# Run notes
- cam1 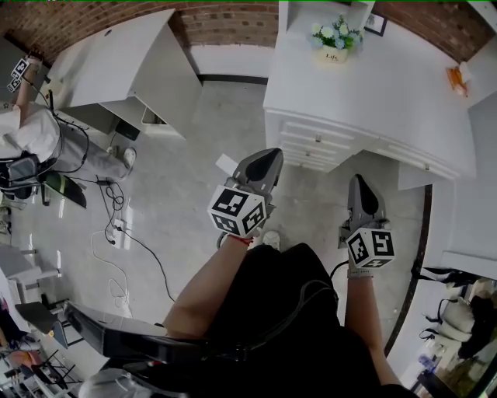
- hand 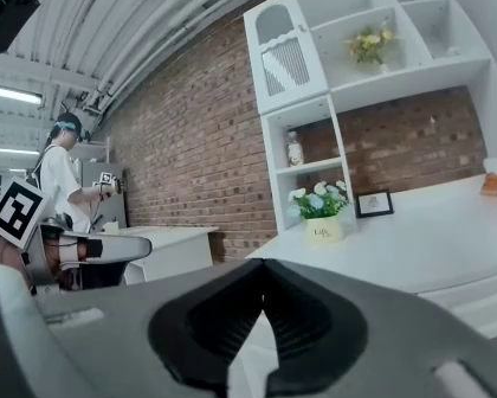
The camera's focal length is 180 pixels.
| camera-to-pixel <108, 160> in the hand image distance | 2.2 m |
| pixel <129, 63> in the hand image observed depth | 1.5 m |
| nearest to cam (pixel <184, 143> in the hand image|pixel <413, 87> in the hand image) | Pixel <413, 87> in the hand image |
